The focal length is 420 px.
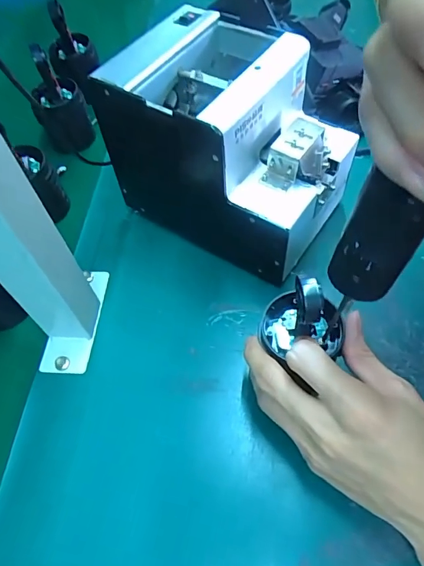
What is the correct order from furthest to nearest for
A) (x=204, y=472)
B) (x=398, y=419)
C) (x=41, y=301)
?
(x=204, y=472) > (x=41, y=301) > (x=398, y=419)

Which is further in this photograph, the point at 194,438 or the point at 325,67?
the point at 325,67

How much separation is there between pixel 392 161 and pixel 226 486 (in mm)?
315

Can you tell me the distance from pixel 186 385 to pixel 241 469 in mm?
92

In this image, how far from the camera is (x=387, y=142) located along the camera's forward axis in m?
0.154

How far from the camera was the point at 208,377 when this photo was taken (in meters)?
0.415

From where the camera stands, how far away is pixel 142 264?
0.404m

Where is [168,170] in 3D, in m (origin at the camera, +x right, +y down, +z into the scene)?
(-0.035, -0.091, 0.341)

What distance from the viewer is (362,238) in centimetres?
19.6

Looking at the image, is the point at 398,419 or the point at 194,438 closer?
the point at 398,419

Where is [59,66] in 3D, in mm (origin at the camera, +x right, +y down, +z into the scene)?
(-188, -266, 517)

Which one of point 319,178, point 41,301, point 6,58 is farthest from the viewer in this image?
point 6,58

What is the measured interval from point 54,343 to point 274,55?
0.285 m

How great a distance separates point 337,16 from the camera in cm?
52.7

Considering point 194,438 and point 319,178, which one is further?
point 194,438

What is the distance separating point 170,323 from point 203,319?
0.033 m

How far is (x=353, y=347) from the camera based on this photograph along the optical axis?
10.78 inches

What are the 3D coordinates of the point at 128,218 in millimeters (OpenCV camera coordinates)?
(-85, -66, 430)

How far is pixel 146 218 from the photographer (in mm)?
424

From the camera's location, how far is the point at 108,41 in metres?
1.336

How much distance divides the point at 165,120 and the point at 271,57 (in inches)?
3.59

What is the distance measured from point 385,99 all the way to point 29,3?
4.584ft

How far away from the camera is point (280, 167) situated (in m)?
0.328
